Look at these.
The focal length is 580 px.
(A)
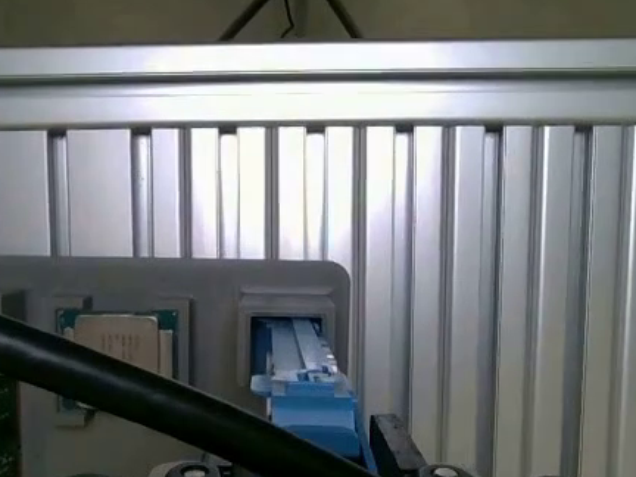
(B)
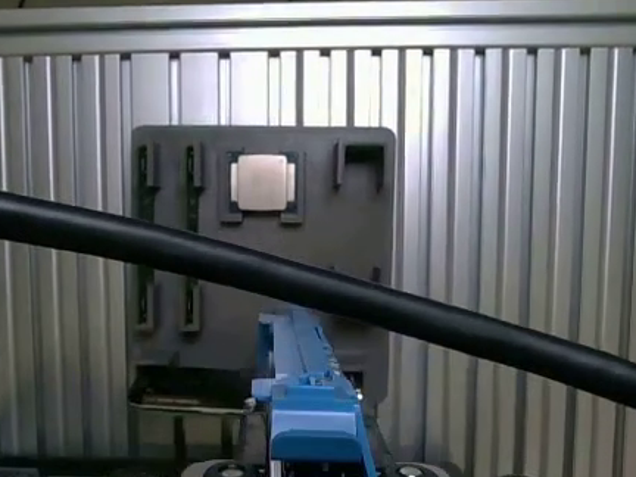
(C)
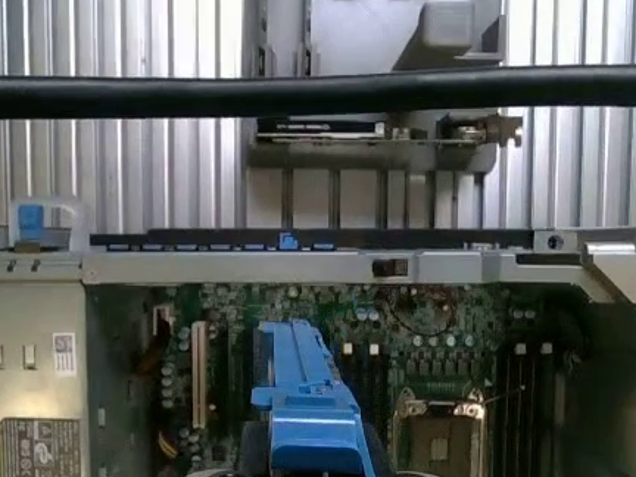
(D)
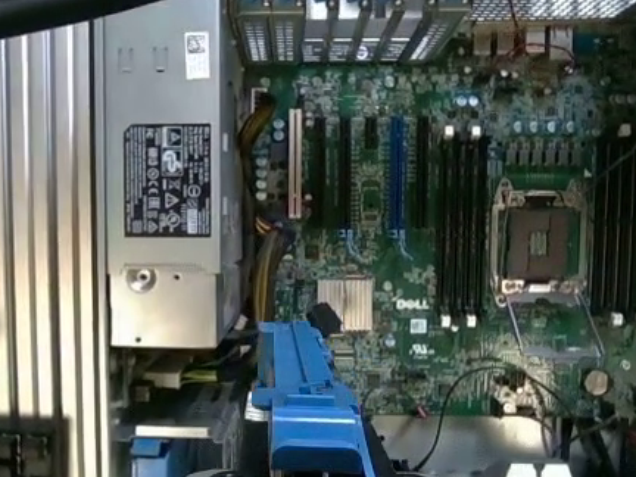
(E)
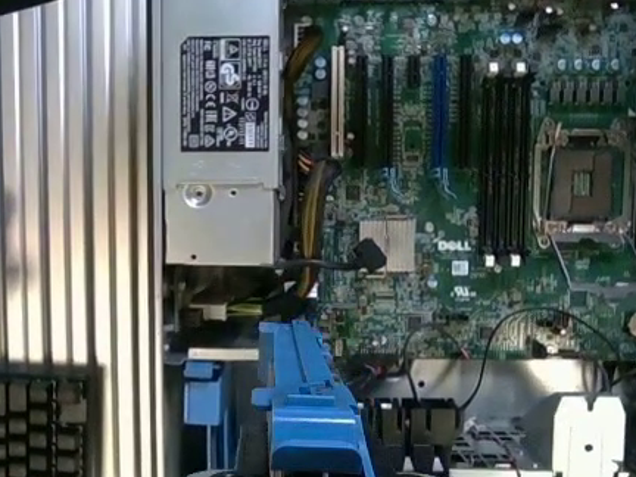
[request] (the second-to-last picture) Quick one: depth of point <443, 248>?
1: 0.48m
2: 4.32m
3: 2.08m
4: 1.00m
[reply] 1: 0.48m
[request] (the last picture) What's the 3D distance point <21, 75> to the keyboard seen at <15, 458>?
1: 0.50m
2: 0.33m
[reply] 2: 0.33m
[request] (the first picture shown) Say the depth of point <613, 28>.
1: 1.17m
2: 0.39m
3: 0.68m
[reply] 1: 1.17m
